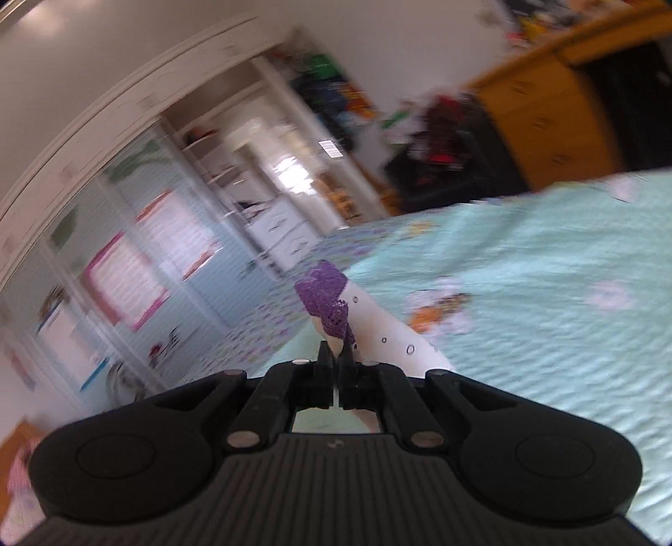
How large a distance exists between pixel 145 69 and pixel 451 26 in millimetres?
2262

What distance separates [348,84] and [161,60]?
158.2 centimetres

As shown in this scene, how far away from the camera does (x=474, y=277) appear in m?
0.450

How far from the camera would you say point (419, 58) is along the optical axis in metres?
1.515

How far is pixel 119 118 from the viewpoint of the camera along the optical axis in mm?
1783

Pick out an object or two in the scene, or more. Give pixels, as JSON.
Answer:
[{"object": "purple cuff", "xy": [325, 296]}]

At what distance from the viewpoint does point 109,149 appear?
1783 millimetres

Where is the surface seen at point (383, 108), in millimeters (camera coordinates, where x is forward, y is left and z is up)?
(2111, -343, 1248)

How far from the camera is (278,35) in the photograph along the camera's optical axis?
2.171 meters

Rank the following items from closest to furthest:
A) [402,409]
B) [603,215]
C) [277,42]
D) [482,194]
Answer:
[402,409] < [603,215] < [482,194] < [277,42]

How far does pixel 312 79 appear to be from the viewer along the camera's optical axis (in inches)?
89.40

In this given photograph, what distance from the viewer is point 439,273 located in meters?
0.533

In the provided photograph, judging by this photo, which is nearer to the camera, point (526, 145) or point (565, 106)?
point (565, 106)

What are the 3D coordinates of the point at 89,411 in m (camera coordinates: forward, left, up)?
(1.760, 2.003, -1.108)

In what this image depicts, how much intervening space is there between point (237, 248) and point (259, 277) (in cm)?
27.4

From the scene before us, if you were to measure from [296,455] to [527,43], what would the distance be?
5.060 feet

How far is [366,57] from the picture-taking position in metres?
1.797

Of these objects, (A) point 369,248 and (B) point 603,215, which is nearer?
(B) point 603,215
